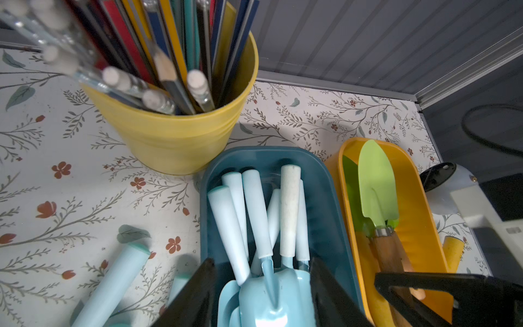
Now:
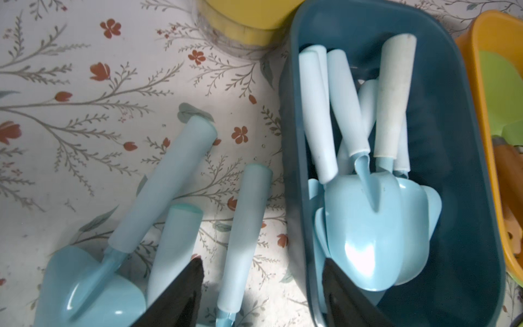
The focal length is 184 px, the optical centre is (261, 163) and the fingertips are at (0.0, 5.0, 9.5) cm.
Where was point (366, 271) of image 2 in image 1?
out of view
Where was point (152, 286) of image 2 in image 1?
out of view
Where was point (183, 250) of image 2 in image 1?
out of view
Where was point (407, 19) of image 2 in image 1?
[293, 154]
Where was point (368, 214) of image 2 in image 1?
[270, 312]
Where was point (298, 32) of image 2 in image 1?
[210, 174]
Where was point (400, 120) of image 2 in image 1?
[293, 227]
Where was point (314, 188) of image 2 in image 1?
[233, 288]
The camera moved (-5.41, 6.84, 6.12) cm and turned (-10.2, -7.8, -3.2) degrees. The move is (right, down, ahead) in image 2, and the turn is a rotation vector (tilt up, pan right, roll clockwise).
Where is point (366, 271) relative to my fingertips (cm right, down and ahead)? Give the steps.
In image 1: out of view, so can't triangulate
Depth ≈ 14.0 cm
Right of the camera ≈ 8.1 cm
Down from the camera ≈ 7.7 cm
From the fingertips = (right, down, depth) − fingertips = (8.1, 7.7, 14.0) − (0.0, 5.0, 9.5) = (8.1, 2.7, 4.5) cm
Between the fingers? no
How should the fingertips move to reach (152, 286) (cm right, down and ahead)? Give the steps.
In image 1: out of view, so can't triangulate
Depth ≈ 13.0 cm
Right of the camera ≈ -7.7 cm
Down from the camera ≈ 8.2 cm
From the fingertips = (right, down, depth) − fingertips = (-7.7, 8.2, 13.0) − (0.0, 5.0, 9.5) = (-7.7, 3.2, 3.5) cm
Between the fingers? no
